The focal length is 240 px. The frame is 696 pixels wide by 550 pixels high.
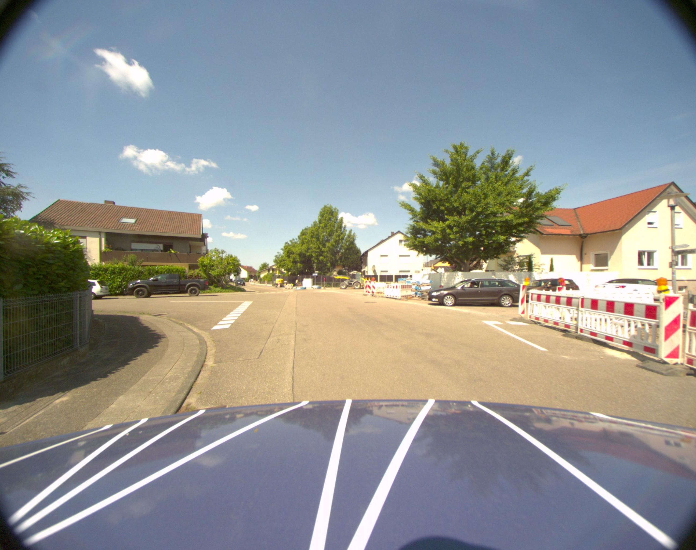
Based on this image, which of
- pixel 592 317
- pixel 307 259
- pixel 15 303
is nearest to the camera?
pixel 15 303

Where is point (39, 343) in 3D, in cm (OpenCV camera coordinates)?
(-490, 104, 387)

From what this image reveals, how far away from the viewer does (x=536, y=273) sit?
699 inches

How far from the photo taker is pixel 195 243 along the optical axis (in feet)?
105

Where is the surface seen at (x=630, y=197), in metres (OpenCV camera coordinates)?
(23.57, -6.68, 20.47)

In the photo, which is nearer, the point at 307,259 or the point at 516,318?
the point at 516,318

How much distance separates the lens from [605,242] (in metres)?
19.4

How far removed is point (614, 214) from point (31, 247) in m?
31.3

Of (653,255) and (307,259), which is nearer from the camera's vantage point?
(653,255)

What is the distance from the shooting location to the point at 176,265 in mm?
29809

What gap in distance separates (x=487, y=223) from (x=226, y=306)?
16.3 meters

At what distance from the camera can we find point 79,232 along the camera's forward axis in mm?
24848

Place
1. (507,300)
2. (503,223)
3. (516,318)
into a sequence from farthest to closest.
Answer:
(503,223) > (507,300) > (516,318)

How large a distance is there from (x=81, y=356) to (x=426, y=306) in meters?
13.2

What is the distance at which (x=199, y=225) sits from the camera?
3170 centimetres

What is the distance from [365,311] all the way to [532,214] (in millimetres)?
13159

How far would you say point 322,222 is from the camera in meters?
42.9

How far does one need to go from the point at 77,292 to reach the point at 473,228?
17.1 meters

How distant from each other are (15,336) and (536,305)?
37.7 feet

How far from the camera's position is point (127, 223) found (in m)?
27.8

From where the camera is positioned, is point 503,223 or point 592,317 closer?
point 592,317

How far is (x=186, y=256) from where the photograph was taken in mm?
28788

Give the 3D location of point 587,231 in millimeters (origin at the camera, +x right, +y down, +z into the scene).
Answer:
(19786, -3807, 20348)
